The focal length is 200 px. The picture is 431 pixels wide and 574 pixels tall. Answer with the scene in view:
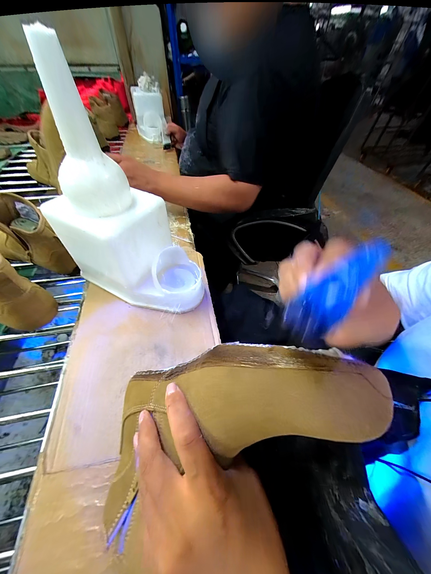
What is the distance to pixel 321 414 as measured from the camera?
0.338ft

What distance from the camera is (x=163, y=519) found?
126 mm

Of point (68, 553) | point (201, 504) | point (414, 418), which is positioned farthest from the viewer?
point (68, 553)

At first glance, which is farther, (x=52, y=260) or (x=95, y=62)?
(x=95, y=62)

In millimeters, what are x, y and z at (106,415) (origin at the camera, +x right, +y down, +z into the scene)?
(-150, 177, 270)

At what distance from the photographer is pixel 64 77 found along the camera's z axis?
20.2cm

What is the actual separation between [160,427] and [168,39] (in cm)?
157.8

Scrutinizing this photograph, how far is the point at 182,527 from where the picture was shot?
0.121 metres

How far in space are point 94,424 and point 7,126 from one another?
1710 mm

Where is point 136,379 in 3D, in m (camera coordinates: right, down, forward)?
(-0.094, 0.111, 0.236)

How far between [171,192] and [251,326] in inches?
15.62

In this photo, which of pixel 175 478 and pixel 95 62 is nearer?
pixel 175 478

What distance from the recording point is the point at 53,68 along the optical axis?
0.631ft

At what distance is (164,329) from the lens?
0.349 meters

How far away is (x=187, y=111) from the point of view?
122.5 centimetres

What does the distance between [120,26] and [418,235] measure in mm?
2493

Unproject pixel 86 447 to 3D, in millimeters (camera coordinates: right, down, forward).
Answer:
(-164, 204, 250)

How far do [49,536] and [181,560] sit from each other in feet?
0.671

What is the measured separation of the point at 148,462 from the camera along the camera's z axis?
14.6cm

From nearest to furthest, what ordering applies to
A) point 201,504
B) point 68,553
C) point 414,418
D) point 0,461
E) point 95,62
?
point 201,504, point 414,418, point 68,553, point 0,461, point 95,62

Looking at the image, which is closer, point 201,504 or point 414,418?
point 201,504

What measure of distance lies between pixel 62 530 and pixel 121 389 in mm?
136

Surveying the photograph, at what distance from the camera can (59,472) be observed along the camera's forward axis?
0.235m
